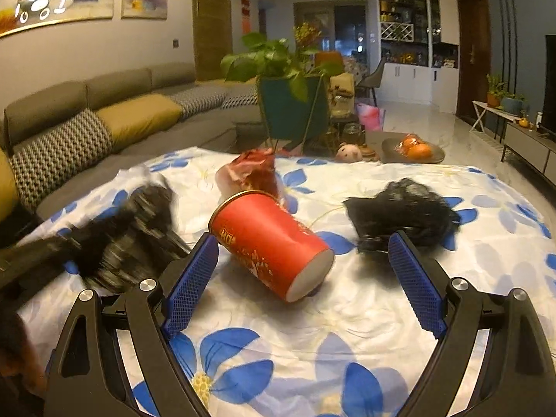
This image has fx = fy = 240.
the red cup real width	50mm
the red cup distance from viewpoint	156mm
